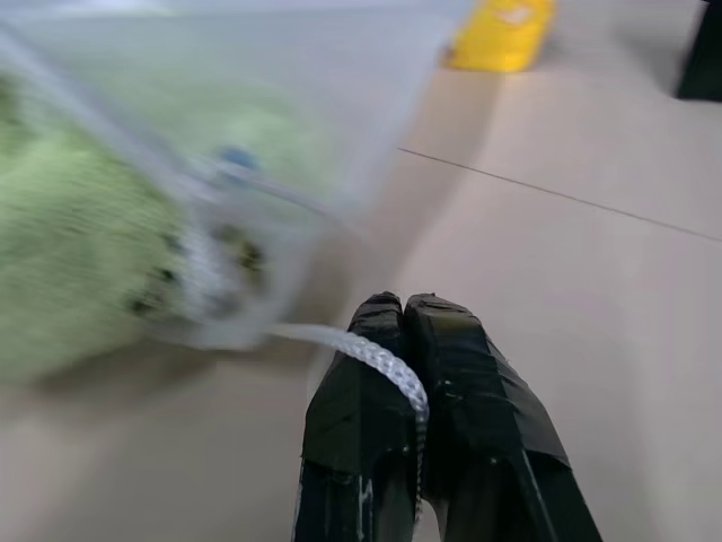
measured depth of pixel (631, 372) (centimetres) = 14.4
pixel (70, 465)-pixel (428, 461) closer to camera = pixel (428, 461)
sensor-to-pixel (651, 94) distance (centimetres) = 28.8
